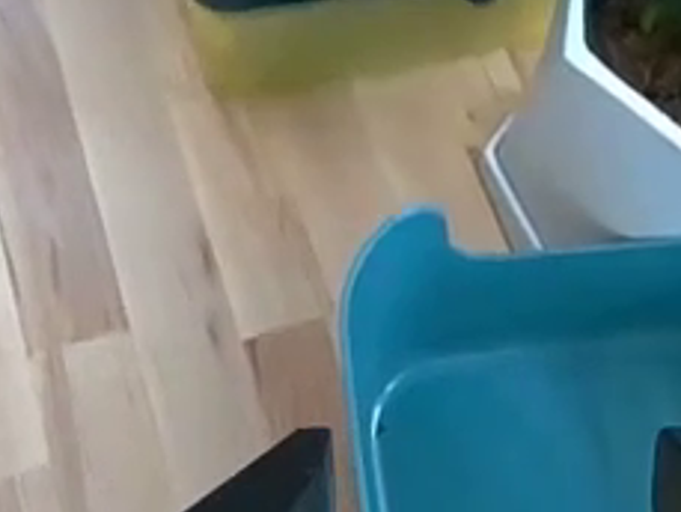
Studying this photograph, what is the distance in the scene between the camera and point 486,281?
0.39m

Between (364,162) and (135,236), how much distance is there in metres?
0.12

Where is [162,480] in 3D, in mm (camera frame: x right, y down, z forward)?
(-72, 92, 398)

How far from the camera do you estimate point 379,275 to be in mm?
336

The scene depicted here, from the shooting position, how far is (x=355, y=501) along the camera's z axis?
1.311 feet

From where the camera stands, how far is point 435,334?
411mm

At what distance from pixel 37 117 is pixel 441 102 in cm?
19.7

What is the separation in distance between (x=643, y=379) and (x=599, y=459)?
0.05 metres

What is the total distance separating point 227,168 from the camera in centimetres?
46.8

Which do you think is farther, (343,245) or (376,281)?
(343,245)

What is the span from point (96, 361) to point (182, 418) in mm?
45

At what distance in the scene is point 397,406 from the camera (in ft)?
1.37

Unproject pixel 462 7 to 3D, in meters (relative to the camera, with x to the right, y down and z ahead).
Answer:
(0.060, -0.119, 0.466)

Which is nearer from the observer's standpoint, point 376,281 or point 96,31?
point 376,281

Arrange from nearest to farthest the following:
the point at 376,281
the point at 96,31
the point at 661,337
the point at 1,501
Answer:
the point at 376,281 < the point at 1,501 < the point at 661,337 < the point at 96,31

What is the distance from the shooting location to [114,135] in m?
0.47

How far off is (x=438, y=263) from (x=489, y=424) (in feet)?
0.31

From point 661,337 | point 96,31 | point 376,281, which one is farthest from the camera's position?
point 96,31

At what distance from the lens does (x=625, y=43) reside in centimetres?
36.6

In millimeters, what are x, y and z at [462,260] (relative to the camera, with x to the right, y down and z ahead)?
(47, 2, 366)

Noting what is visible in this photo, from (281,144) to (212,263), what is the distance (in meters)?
0.07

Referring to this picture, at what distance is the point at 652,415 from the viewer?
42.6cm

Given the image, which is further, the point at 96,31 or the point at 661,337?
the point at 96,31
